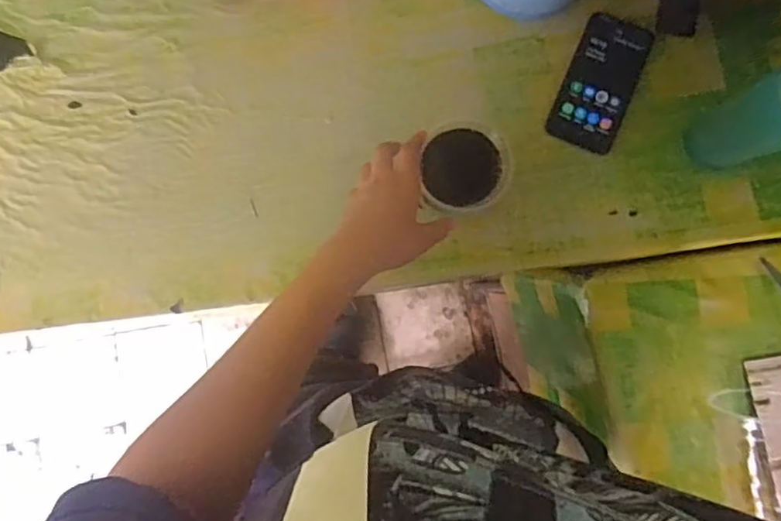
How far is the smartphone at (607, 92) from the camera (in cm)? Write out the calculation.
Edges: (626, 19), (573, 146)
Actual size parallel to the image plane ≈ 15.2 cm
Size in the image = sqrt((626 - 573)^2 + (146 - 19)^2) = 138 px
Focal length ≈ 610 px
Depth = focal length * actual size / size in the image = 610 * 15.2 / 138 = 67.2 cm
